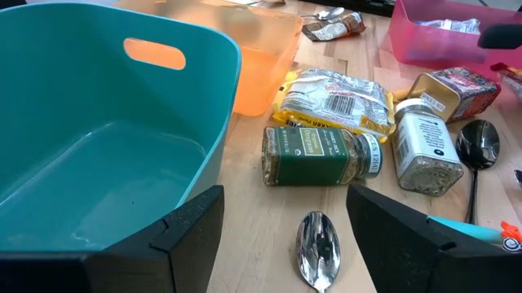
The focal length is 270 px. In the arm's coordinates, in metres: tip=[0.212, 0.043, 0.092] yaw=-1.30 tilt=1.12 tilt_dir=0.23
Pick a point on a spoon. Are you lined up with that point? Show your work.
Spoon: at (318, 240)
Where the gripper would land if lowered vertically: (265, 284)
Error right in the image: about 0.040 m
Error up in the image: about 0.028 m
Image right, in the arm's axes = (cos(yaw), sin(yaw)) = (cos(-1.30), sin(-1.30)) = (0.267, -0.964)
Image up, in the arm's axes = (-sin(yaw), cos(yaw)) = (0.964, 0.267)
Move = error right * image right + error up * image up = 0.040 * (0.267, -0.964) + 0.028 * (0.964, 0.267) = (0.038, -0.031) m
New position = tip + move = (0.212, 0.043) + (0.038, -0.031) = (0.250, 0.012) m
Distance to move = sqrt(0.038^2 + (-0.031)^2) = 0.049 m
Lined up (within 0.02 m)? 0.049 >= 0.02, so no
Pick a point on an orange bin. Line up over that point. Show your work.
Orange bin: at (263, 28)
Where the gripper would land if lowered vertically: (265, 284)
Error right in the image: about -0.005 m
Error up in the image: about 0.369 m
Image right, in the arm's axes = (cos(yaw), sin(yaw)) = (cos(-1.30), sin(-1.30)) = (0.267, -0.964)
Image up, in the arm's axes = (-sin(yaw), cos(yaw)) = (0.964, 0.267)
Move = error right * image right + error up * image up = -0.005 * (0.267, -0.964) + 0.369 * (0.964, 0.267) = (0.354, 0.103) m
New position = tip + move = (0.212, 0.043) + (0.354, 0.103) = (0.566, 0.146) m
Distance to move = sqrt(0.354^2 + 0.103^2) = 0.369 m
Already lined up (within 0.02 m)? 0.369 >= 0.02, so no
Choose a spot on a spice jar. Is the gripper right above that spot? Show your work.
Spice jar: at (428, 166)
Where the gripper would land if lowered vertically: (265, 284)
Error right in the image: about 0.147 m
Error up in the image: about 0.093 m
Image right, in the arm's axes = (cos(yaw), sin(yaw)) = (cos(-1.30), sin(-1.30)) = (0.267, -0.964)
Image up, in the arm's axes = (-sin(yaw), cos(yaw)) = (0.964, 0.267)
Move = error right * image right + error up * image up = 0.147 * (0.267, -0.964) + 0.093 * (0.964, 0.267) = (0.129, -0.117) m
New position = tip + move = (0.212, 0.043) + (0.129, -0.117) = (0.341, -0.074) m
Distance to move = sqrt(0.129^2 + (-0.117)^2) = 0.174 m
Lined up (within 0.02 m)? 0.174 >= 0.02, so no
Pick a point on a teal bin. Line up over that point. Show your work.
Teal bin: at (115, 119)
Where the gripper would land if lowered vertically: (265, 284)
Error right in the image: about -0.163 m
Error up in the image: about 0.157 m
Image right, in the arm's axes = (cos(yaw), sin(yaw)) = (cos(-1.30), sin(-1.30)) = (0.267, -0.964)
Image up, in the arm's axes = (-sin(yaw), cos(yaw)) = (0.964, 0.267)
Move = error right * image right + error up * image up = -0.163 * (0.267, -0.964) + 0.157 * (0.964, 0.267) = (0.108, 0.199) m
New position = tip + move = (0.212, 0.043) + (0.108, 0.199) = (0.320, 0.242) m
Distance to move = sqrt(0.108^2 + 0.199^2) = 0.226 m
Already lined up (within 0.02 m)? 0.226 >= 0.02, so no
